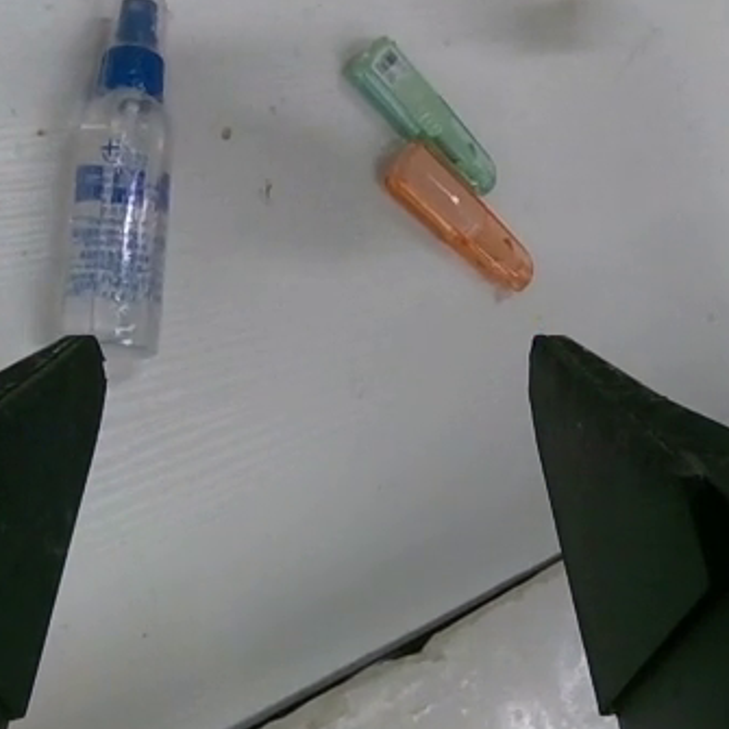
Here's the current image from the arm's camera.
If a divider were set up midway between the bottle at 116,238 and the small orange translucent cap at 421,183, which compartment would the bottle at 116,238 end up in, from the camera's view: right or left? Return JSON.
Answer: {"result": "left"}
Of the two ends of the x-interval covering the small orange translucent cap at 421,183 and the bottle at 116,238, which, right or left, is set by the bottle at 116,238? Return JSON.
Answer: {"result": "left"}
